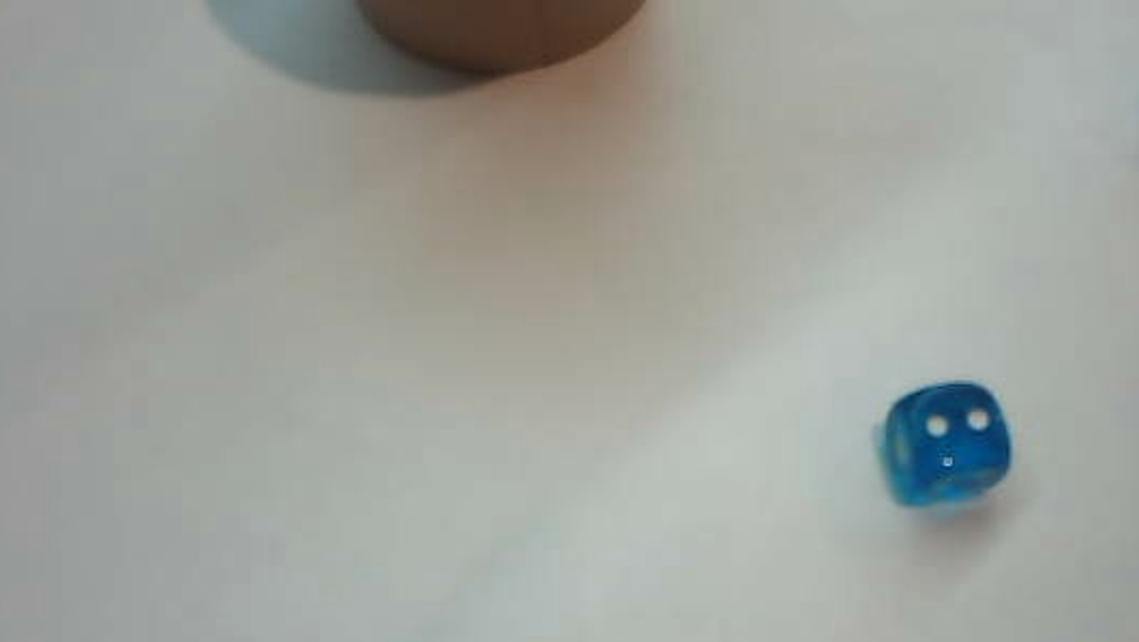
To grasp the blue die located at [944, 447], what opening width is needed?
0.014 m.

